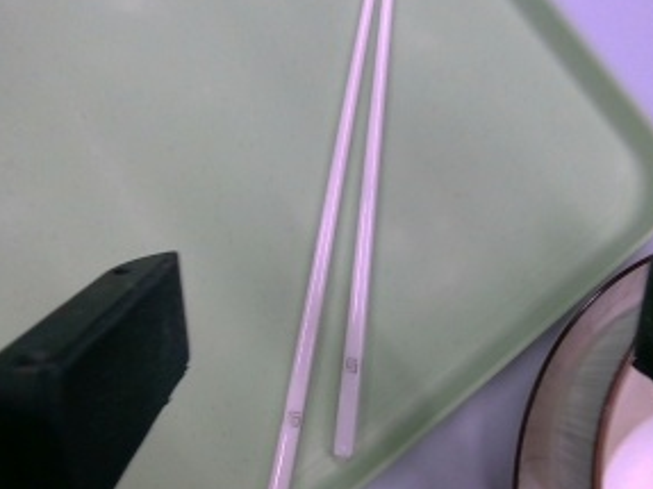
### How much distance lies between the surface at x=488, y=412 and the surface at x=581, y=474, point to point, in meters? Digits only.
0.064

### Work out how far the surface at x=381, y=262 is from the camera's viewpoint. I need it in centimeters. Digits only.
19.0

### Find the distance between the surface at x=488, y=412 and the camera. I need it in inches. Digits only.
7.2

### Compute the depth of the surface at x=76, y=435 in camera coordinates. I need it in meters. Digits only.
0.064

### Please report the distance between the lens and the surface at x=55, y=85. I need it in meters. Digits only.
0.200

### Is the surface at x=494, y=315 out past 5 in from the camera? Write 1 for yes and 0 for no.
1

